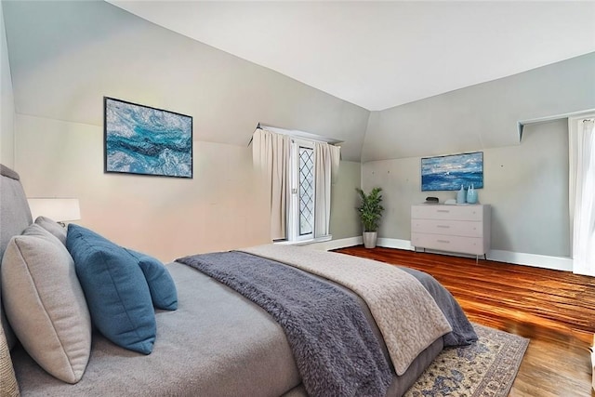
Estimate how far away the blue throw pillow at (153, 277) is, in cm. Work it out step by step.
Edge pixels: (124, 248), (176, 309)
Real size ≈ 33.6 cm
Apparent size = √((176 - 124)² + (309 - 248)²) = 80 px
Focal length ≈ 280 px
Distance = focal length × real size / apparent size = 280 × 33.6 / 80 = 117.6 cm
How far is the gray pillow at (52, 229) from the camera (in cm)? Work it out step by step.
Edge pixels: (36, 218), (66, 241)
Real size ≈ 17.6 cm
Apparent size = √((66 - 36)² + (241 - 218)²) = 38 px
Distance = focal length × real size / apparent size = 280 × 17.6 / 38 = 129.7 cm
